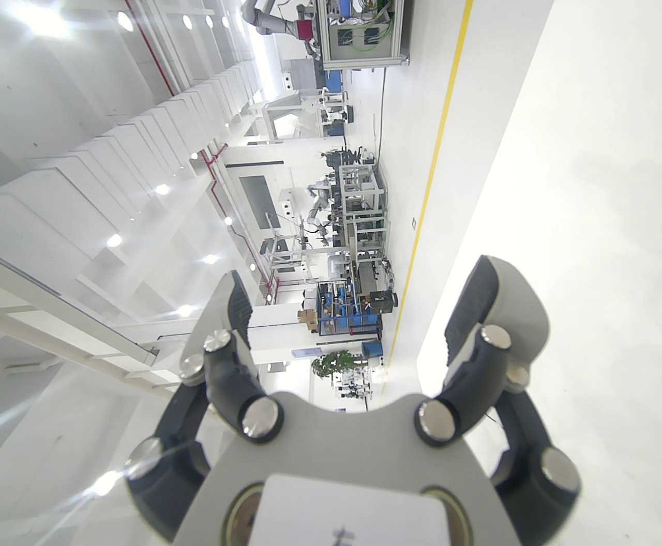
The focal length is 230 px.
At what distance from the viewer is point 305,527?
0.136 ft

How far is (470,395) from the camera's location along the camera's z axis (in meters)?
0.063

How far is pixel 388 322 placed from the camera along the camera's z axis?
4763 mm

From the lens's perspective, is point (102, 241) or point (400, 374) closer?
point (102, 241)

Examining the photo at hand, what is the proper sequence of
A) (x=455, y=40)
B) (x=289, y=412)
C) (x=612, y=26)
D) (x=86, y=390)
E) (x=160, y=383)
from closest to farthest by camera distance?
1. (x=289, y=412)
2. (x=612, y=26)
3. (x=455, y=40)
4. (x=86, y=390)
5. (x=160, y=383)

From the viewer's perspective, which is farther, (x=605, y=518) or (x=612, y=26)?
(x=605, y=518)

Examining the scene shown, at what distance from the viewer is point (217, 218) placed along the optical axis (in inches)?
220.69

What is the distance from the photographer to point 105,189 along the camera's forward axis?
1.621 meters

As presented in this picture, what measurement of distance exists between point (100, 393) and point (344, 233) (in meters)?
4.366

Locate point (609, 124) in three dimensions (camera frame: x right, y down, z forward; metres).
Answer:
(0.212, -0.107, 0.188)

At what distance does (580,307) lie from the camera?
22.5 cm

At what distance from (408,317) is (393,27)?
126.99 inches

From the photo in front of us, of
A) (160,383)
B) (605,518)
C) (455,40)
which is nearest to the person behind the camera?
(605,518)

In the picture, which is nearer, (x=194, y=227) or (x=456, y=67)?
(x=456, y=67)

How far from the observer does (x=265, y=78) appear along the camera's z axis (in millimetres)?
3880

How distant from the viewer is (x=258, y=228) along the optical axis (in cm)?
668.5

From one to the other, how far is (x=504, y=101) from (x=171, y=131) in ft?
8.643

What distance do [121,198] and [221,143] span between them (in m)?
4.385

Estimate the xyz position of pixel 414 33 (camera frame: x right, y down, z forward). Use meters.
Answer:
(0.572, -2.017, 2.091)

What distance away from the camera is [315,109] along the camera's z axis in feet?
17.684

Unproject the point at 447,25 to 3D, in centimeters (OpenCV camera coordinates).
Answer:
(66.2, -157.6, 157.8)

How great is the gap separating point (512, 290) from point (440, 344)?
57.0 centimetres

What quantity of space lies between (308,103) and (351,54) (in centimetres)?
349.6
